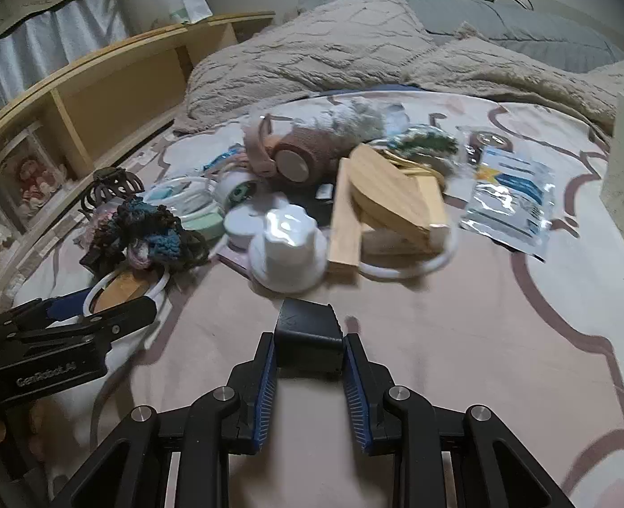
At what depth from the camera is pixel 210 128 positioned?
448 mm

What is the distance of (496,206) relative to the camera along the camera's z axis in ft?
0.521

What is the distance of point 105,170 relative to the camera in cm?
26.9

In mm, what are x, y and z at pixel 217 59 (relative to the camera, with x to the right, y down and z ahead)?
(-220, -466, 512)

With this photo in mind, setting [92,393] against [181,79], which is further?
[181,79]

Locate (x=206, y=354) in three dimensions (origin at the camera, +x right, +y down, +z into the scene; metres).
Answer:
(-0.059, 0.055, 0.140)

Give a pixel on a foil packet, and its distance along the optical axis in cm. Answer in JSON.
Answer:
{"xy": [509, 196], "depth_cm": 15.7}

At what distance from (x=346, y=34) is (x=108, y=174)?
22.99 inches

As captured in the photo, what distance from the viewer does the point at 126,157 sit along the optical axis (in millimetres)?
547

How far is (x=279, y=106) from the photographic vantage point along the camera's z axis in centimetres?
46.4

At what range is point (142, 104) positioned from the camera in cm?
73.8

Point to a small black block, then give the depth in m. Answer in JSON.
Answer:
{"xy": [308, 334], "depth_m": 0.107}

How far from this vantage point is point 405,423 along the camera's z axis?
0.062m

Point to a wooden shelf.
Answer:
[83,110]

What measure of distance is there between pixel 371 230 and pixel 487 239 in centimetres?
8.1

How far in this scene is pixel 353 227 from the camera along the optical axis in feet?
0.532

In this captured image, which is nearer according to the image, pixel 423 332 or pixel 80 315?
pixel 423 332

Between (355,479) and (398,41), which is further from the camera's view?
(398,41)

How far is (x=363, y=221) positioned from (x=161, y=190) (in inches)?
8.65

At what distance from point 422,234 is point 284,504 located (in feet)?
0.452

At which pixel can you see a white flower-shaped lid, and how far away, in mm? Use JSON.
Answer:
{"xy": [288, 249], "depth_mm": 140}
